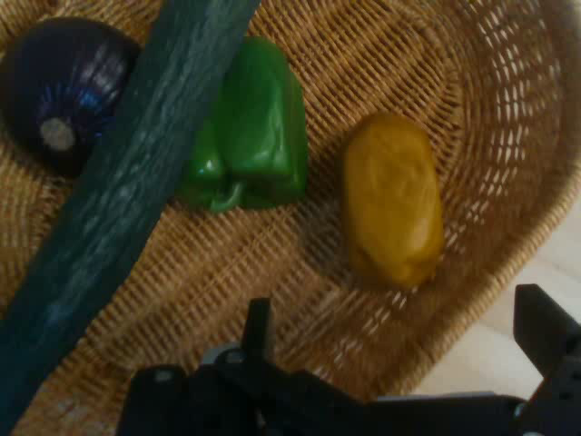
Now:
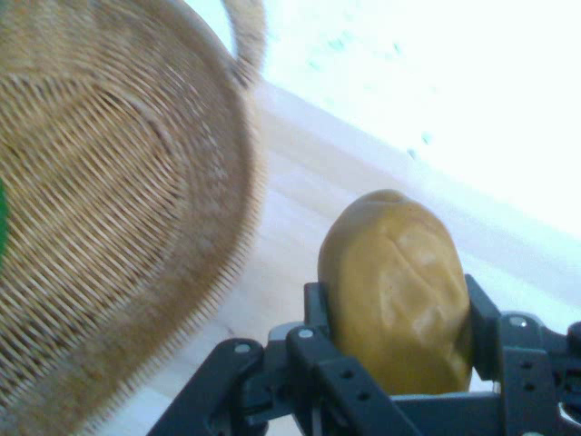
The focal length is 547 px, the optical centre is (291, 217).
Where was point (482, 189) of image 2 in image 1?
out of view
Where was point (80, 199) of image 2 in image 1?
[356, 108]
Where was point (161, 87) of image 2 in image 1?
out of view
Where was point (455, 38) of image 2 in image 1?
out of view
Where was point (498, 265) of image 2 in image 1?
out of view
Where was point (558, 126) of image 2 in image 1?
out of view
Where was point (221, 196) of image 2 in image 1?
[508, 99]
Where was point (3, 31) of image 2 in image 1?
out of view
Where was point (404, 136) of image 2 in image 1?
out of view
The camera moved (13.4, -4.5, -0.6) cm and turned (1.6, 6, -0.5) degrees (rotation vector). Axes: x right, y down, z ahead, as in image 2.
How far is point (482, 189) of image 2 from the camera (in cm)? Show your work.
Same point in image 1: out of view, so can't triangulate
Depth by eye: about 38.2 cm
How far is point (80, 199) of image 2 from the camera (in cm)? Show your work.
Same point in image 1: (356, 108)
Lens distortion: small
Without the rotation = (356, 108) rotated by (-1.6, -6, 0.5) degrees = (299, 125)
Shift in x = 299 - 80 = 219 px
Pixels from centre = 299 - 291 = 8 px
Depth = (focal length * move right - pixels from centre * move ahead) / shift = (547 * 13.4 - 8 * (-0.6)) / 219 = (7329.8 - (-4.8)) / 219 = 7334.6 / 219 = 33.5 cm
